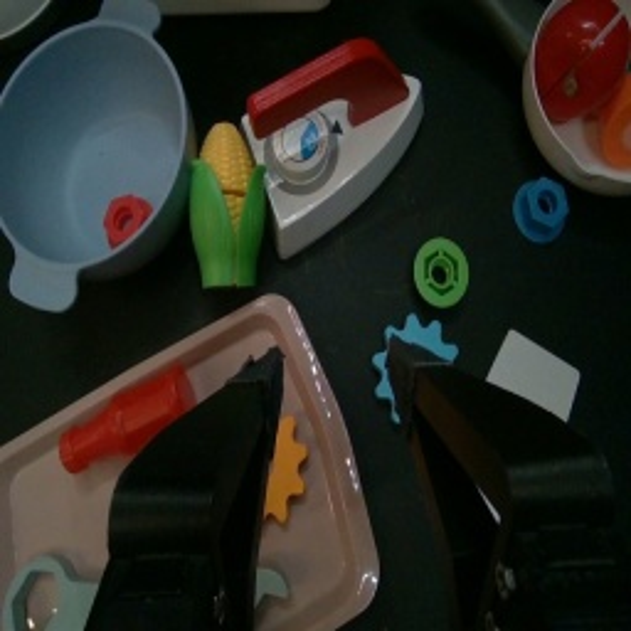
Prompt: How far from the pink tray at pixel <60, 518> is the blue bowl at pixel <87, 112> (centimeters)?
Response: It comes to 19.3 cm.

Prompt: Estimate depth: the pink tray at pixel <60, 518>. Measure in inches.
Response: Close to 8.8 in.

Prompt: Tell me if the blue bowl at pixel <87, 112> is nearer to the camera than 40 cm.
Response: yep

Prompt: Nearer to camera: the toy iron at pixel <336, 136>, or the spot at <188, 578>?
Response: The closer one is the spot at <188, 578>.

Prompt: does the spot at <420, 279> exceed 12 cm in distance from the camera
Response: yep

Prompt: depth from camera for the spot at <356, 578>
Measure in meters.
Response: 0.209 m from the camera.

